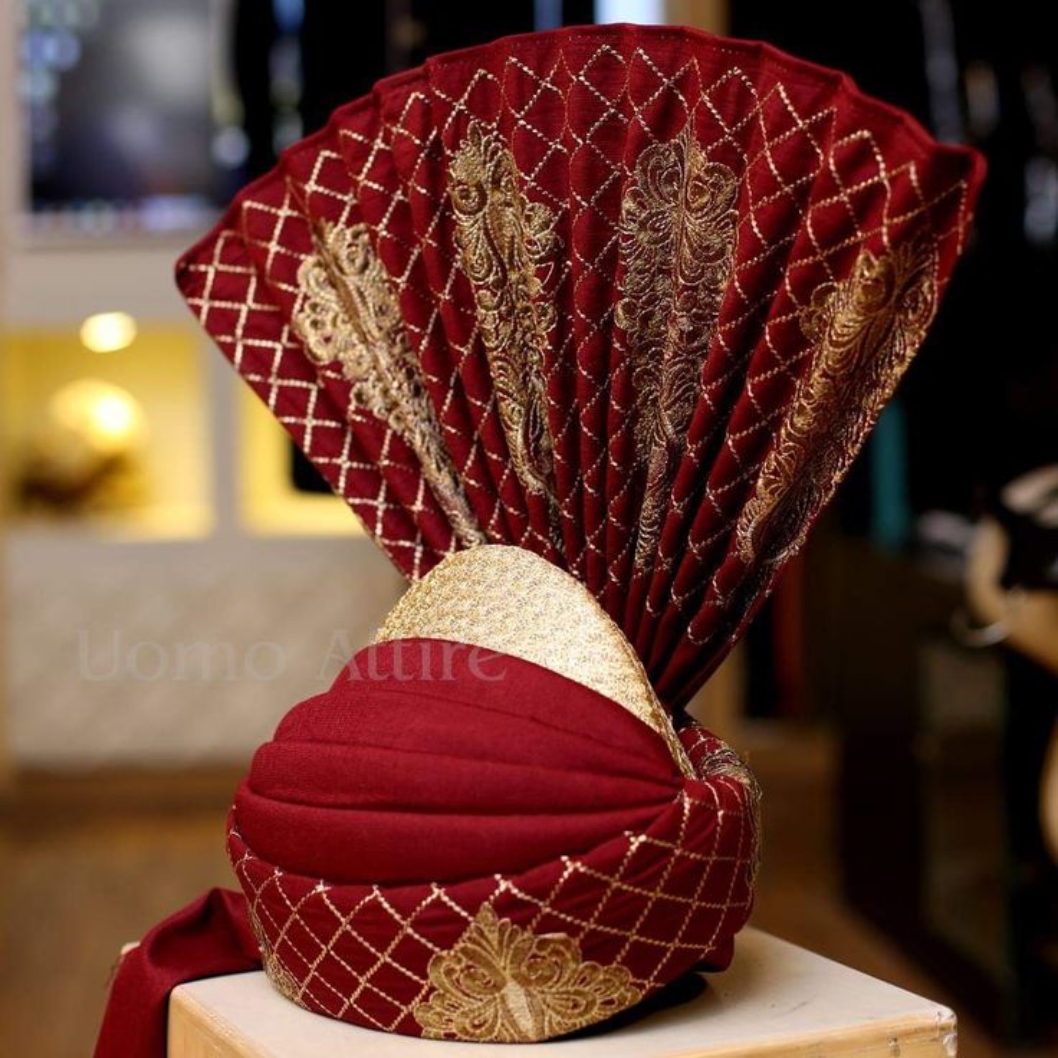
the point at (x=381, y=423) distance from lens = 118.7 cm
the fan-shaped pleated crown at (x=592, y=308) camera depth = 113.9 cm
the wooden pedestal at (x=693, y=1028) / the fan-shaped pleated crown at (x=592, y=308) distance = 33.3 cm
the point at (x=362, y=787) depth value = 104.9 cm
distance camera to the wooden pedestal at (x=693, y=1028) = 107.4 cm
